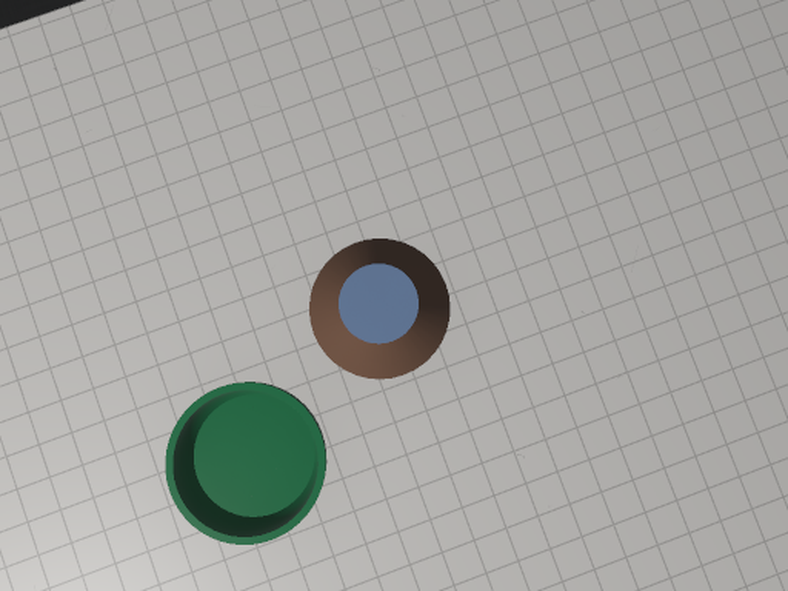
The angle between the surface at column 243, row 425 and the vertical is 90 degrees.
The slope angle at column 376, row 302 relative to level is 0 degrees.
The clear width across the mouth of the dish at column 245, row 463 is 7.7 cm.
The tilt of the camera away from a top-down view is 4 degrees.
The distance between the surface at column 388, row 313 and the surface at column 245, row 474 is 17.6 cm.
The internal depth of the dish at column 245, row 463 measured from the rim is 2.2 cm.
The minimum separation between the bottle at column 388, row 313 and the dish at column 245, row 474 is 3.4 cm.
